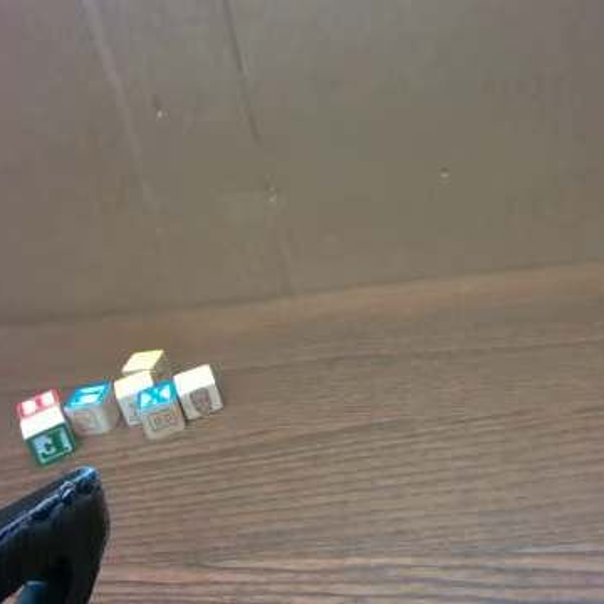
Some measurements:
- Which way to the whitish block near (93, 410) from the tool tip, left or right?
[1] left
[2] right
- [1] left
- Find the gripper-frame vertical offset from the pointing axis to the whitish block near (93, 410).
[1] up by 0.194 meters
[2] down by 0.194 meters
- [2] down by 0.194 meters
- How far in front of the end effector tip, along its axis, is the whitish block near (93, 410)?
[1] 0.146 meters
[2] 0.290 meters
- [2] 0.290 meters
